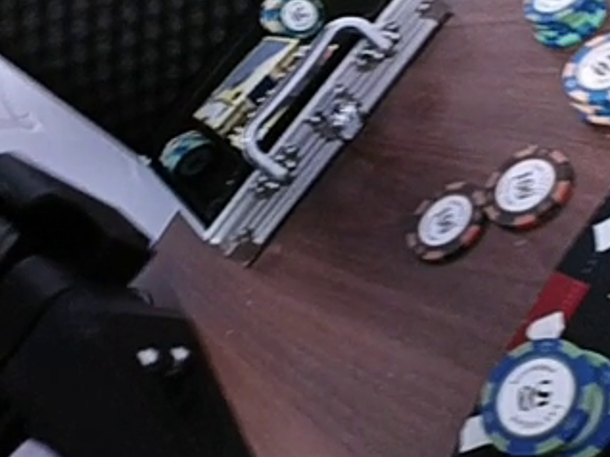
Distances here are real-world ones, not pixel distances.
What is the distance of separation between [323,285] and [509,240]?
0.104m

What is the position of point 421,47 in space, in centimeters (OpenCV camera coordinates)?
(7.1, -11.2, 38.7)

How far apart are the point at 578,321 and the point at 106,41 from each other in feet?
1.403

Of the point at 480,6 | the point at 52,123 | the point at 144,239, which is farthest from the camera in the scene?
the point at 52,123

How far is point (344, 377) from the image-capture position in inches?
10.74

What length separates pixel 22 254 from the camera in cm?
10.5

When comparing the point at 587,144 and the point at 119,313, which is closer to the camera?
the point at 119,313

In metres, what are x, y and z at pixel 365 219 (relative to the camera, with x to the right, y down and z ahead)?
(0.030, -0.004, 0.326)

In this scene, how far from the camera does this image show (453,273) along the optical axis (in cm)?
26.2

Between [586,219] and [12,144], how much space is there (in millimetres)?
448

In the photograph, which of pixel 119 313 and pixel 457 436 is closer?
pixel 119 313

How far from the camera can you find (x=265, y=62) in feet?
1.597

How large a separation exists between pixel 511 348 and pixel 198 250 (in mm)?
274

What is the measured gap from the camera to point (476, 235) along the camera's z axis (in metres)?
0.262

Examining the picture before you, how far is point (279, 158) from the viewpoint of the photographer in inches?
14.38

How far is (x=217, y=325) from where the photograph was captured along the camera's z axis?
1.223 ft

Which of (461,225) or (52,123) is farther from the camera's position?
(52,123)

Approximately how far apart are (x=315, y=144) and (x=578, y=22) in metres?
0.163

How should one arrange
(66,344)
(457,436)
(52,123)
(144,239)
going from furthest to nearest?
1. (52,123)
2. (457,436)
3. (144,239)
4. (66,344)

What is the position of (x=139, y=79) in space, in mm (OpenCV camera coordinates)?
(-138, -124, 522)

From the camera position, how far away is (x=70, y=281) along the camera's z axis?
0.325 feet

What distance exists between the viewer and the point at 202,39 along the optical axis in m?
0.535
